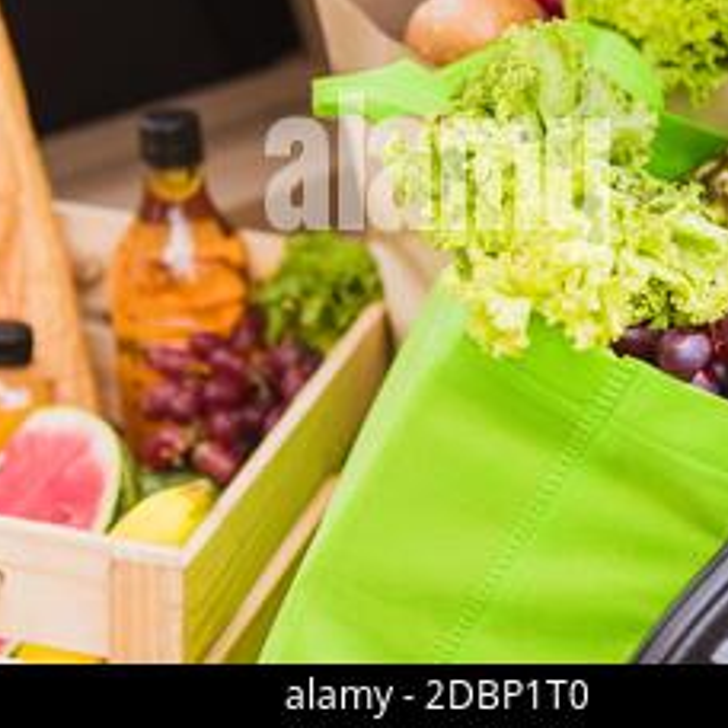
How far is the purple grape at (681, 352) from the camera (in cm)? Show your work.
Edges: (657, 355), (712, 355)
Real span ≈ 3.0 cm
Span in pixels = 712 − 657 = 55 px
Focal length ≈ 3950 px
Distance from the camera = focal length × real span ÷ span in pixels = 3950 × 3.0 ÷ 55 = 215.5 cm
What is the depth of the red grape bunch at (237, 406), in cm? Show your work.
Edges: (259, 315), (146, 467)
Real span ≈ 12.4 cm
Span in pixels = √((259 − 146)² + (467 − 315)²) = 189 px
Distance from the camera = focal length × real span ÷ span in pixels = 3950 × 12.4 ÷ 189 = 259.2 cm
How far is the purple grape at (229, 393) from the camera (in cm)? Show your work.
Edges: (204, 398), (249, 398)
Real span ≈ 2.9 cm
Span in pixels = 249 − 204 = 45 px
Distance from the camera = focal length × real span ÷ span in pixels = 3950 × 2.9 ÷ 45 = 254.6 cm
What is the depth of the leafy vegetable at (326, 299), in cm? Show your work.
Edges: (256, 292), (382, 292)
Real span ≈ 8.4 cm
Span in pixels = 382 − 256 = 126 px
Distance from the camera = focal length × real span ÷ span in pixels = 3950 × 8.4 ÷ 126 = 263.3 cm
